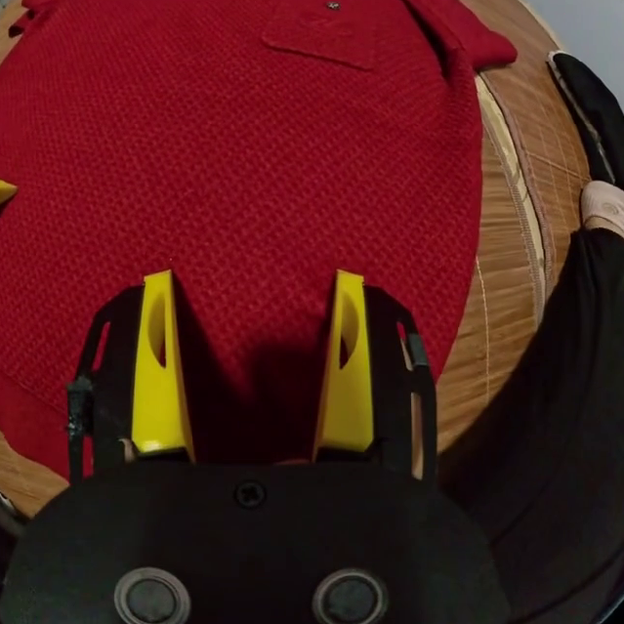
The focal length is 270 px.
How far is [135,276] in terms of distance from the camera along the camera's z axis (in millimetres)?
156

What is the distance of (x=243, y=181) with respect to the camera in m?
0.176

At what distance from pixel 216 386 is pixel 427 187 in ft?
0.725

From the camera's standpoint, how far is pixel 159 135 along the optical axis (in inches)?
6.32

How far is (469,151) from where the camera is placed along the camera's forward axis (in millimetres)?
206

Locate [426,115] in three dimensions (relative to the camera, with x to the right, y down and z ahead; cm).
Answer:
(11.7, -17.8, 20.7)

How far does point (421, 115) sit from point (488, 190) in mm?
99

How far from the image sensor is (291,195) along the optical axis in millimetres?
181

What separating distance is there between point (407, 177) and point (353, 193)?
54mm

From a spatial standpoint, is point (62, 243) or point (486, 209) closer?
point (62, 243)

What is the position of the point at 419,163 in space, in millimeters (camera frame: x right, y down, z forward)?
(96, -121, 203)

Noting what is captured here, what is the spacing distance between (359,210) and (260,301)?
97 mm

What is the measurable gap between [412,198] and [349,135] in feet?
0.236

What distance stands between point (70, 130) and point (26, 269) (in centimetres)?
13.2

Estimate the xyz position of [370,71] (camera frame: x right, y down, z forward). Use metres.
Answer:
(0.069, -0.224, 0.197)

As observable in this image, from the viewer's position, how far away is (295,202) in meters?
0.182

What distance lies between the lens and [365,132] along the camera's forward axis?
0.195 meters

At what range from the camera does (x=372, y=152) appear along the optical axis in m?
0.196

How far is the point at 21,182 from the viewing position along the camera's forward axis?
0.426 ft

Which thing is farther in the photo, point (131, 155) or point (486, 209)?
point (486, 209)

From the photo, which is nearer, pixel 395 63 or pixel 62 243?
pixel 62 243
